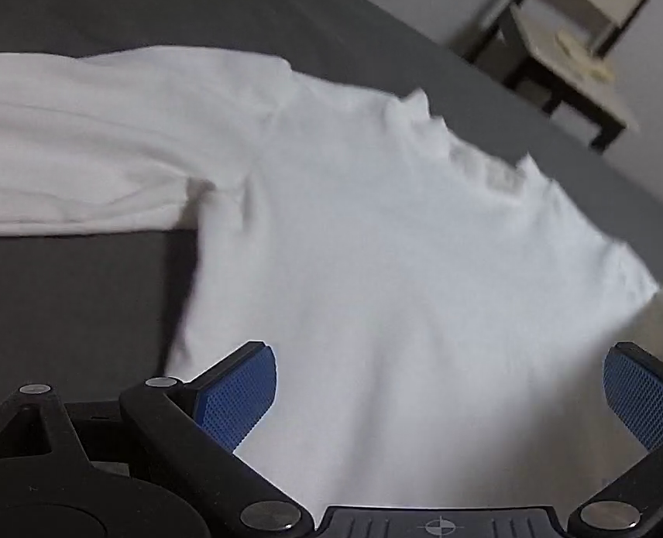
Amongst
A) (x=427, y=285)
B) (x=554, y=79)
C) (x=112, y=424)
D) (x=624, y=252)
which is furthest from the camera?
(x=554, y=79)

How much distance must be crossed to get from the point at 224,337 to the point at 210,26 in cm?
29.4

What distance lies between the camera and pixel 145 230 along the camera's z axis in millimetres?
298

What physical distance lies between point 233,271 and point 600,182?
0.609 meters

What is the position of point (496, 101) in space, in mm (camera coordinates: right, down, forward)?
(208, -214, 691)

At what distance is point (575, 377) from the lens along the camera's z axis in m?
0.410

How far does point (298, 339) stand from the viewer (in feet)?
1.005

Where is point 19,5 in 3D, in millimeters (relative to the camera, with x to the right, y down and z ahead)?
(-232, -176, 338)

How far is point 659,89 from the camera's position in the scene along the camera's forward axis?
70.70 inches

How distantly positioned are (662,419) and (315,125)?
375 mm

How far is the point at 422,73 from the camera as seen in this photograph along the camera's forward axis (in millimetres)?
618

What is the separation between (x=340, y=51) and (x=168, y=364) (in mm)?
393

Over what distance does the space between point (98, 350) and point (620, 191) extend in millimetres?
741

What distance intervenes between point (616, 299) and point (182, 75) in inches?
17.32

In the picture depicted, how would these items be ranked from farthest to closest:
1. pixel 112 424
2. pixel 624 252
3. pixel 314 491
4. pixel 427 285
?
pixel 624 252 > pixel 427 285 > pixel 314 491 > pixel 112 424

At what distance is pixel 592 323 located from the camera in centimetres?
46.9

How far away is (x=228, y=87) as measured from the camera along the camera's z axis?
0.407 metres

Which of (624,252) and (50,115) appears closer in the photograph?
(50,115)

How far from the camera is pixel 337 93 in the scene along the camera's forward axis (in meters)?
0.476

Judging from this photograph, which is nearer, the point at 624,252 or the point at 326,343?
the point at 326,343

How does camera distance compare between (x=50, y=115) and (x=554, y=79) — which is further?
(x=554, y=79)

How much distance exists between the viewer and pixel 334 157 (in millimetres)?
424

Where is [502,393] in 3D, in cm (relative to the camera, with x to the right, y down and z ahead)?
(10.9, 8.3, 36.0)
